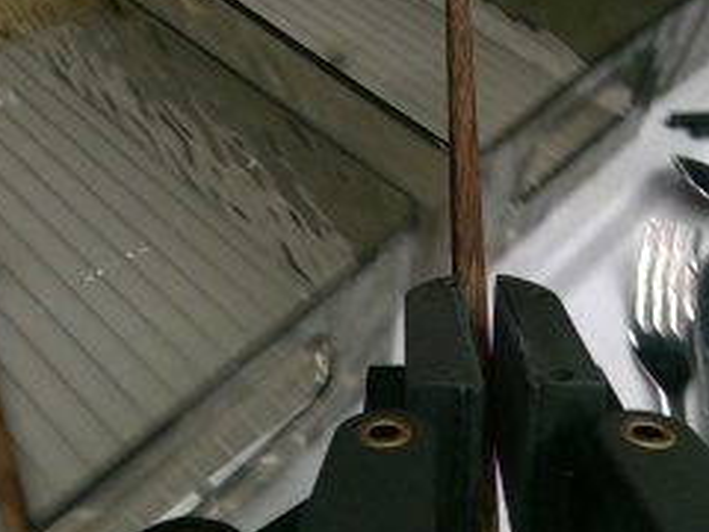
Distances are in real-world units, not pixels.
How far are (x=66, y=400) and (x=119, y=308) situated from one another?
0.035m

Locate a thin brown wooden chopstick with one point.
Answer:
[465, 158]

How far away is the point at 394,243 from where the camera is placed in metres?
0.150

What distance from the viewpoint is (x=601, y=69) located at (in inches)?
7.82

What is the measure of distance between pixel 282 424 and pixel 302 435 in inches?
0.81

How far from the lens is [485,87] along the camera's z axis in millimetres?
308

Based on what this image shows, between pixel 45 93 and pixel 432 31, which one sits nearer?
pixel 45 93

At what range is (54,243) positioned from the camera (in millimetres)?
243

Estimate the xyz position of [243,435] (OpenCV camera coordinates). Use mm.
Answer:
(-26, 40, 153)

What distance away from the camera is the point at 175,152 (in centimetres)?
25.4

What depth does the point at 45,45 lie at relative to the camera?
0.297 m

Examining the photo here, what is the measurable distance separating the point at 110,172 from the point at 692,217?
24.1 cm

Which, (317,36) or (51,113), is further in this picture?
(317,36)

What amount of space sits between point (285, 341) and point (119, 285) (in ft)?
0.384

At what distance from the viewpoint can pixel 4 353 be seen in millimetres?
216

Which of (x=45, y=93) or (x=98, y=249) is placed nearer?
(x=98, y=249)

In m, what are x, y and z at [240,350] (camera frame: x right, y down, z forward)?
(-0.037, 0.028, 0.219)

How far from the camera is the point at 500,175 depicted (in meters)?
0.188
